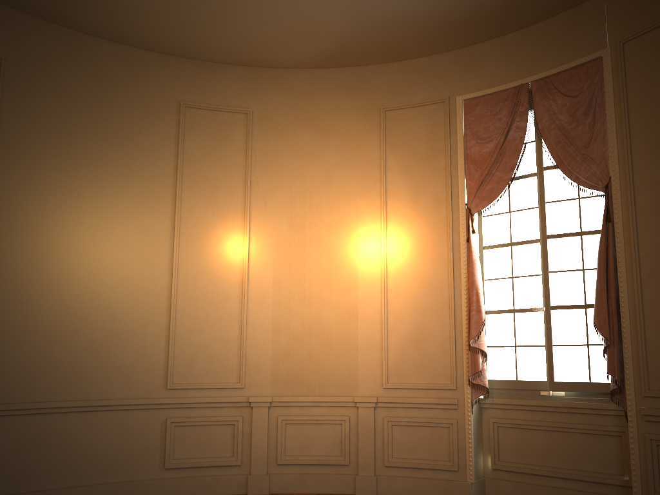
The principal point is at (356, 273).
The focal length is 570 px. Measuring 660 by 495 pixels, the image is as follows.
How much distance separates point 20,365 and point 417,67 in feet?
14.9

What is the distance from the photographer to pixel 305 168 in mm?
5844

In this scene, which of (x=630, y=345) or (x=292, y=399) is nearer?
(x=630, y=345)

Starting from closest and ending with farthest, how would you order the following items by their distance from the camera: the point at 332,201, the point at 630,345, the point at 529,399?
the point at 630,345
the point at 529,399
the point at 332,201

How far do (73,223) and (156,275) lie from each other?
2.77 feet

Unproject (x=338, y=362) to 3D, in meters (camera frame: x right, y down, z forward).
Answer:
(-0.18, 0.86, 5.53)

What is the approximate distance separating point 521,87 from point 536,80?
0.14 m

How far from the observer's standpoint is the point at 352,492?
17.4ft

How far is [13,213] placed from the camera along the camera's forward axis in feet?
15.7

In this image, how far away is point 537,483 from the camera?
4927 mm

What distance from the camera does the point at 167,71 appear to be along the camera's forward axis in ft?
18.7

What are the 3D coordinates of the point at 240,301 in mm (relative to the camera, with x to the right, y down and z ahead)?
(-1131, 268, 5591)

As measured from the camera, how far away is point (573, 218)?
492 cm

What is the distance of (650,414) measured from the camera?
13.5 ft

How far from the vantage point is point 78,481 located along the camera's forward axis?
487 cm

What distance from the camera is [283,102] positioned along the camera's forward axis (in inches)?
234

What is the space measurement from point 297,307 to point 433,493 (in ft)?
7.01

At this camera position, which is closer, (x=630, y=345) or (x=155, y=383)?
(x=630, y=345)

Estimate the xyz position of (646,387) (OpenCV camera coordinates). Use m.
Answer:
(2.12, 0.83, 4.19)

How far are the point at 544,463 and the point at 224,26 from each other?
4824mm

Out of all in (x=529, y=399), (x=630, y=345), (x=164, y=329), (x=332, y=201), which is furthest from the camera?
(x=332, y=201)

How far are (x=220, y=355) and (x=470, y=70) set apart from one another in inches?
144

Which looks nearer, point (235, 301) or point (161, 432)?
point (161, 432)
